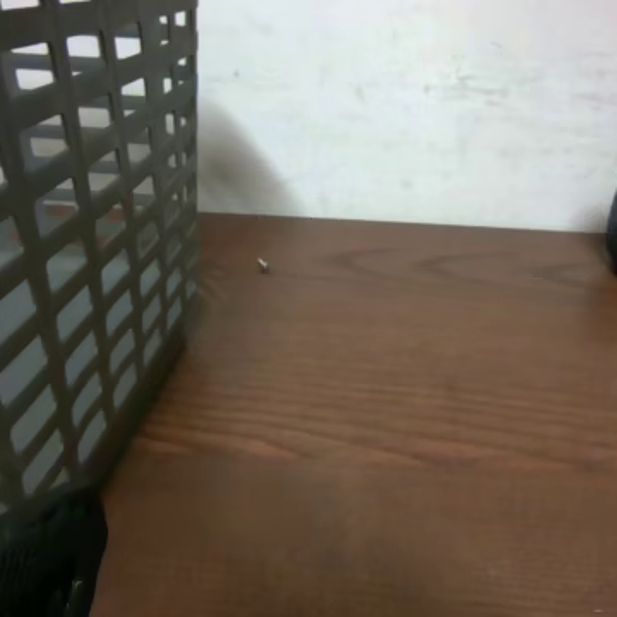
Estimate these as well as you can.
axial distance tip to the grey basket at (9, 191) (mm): 92
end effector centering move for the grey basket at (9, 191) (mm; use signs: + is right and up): -107, 32
